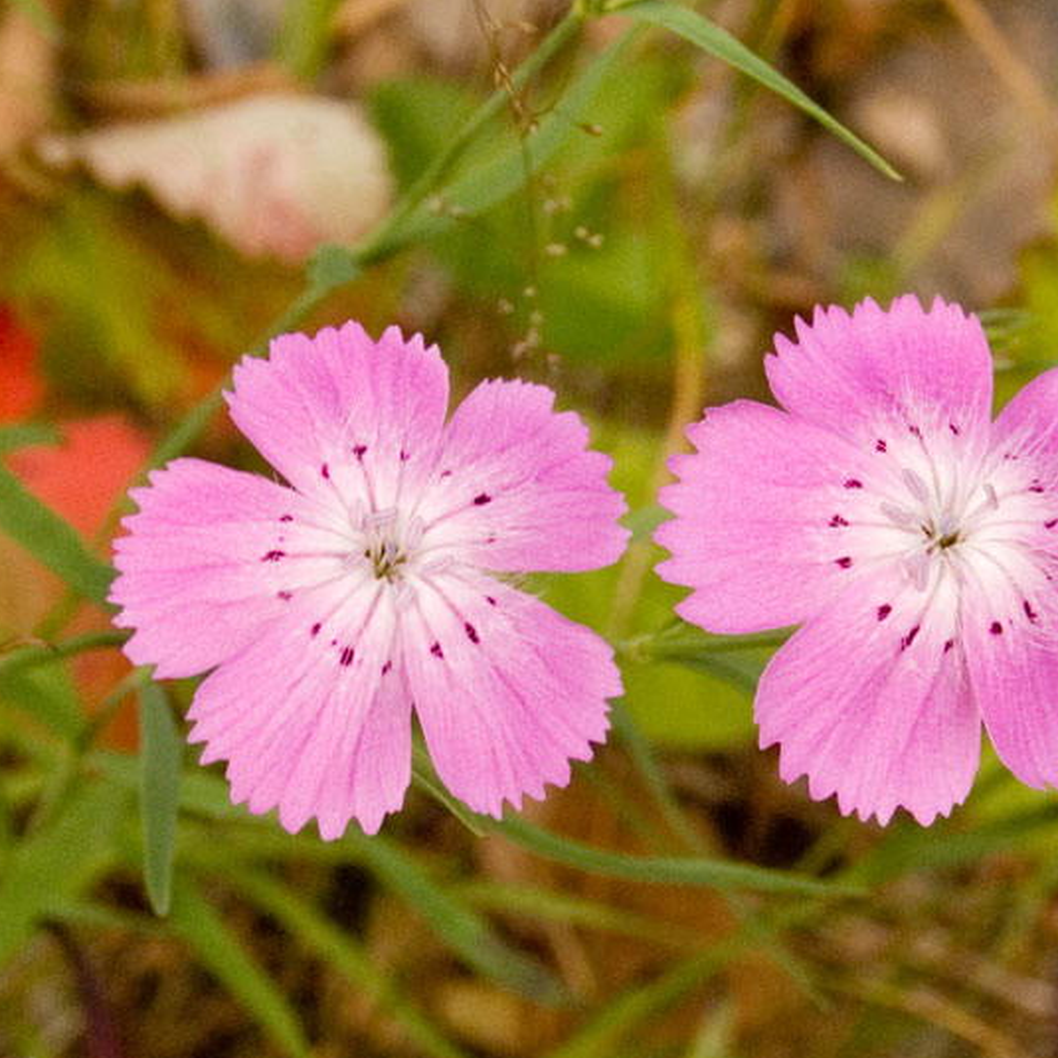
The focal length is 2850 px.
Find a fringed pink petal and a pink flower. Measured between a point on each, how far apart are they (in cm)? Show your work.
Fringed pink petal: at (313, 714), depth ≈ 14.0 cm
Pink flower: at (924, 560), depth ≈ 14.6 cm
Difference across the image ≈ 3.1 cm
Depth difference = 14.6 - 14.0 = 0.6 cm
Distance = √(difference across the image² + depth difference²) = √(3.1² + 0.6²) = 3.2 cm
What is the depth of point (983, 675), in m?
0.145
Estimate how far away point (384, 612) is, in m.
0.143
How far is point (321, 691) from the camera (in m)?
0.141
